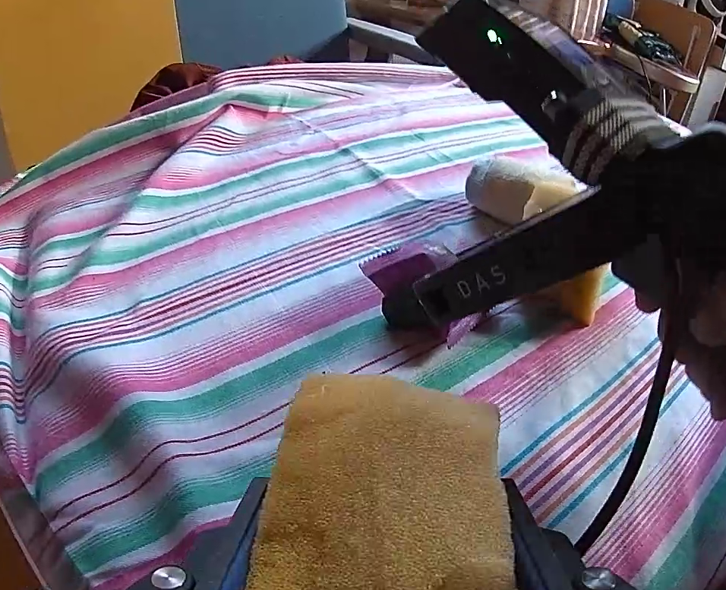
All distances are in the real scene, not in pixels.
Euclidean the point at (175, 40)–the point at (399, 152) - 26.3 inches
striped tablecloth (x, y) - (149, 289)
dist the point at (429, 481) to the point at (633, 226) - 3.5 inches
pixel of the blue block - Not found
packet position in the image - (396, 272)
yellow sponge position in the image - (385, 517)
